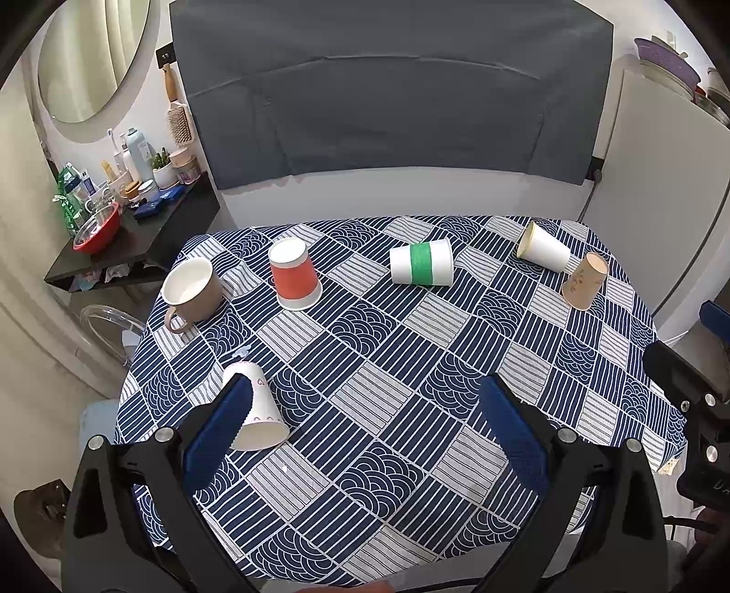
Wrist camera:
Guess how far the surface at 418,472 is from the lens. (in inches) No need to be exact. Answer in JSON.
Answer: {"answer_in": 10}
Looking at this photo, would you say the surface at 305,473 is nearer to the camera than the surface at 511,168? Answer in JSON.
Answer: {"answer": true}
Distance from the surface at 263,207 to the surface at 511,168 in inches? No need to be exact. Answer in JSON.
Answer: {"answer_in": 29}
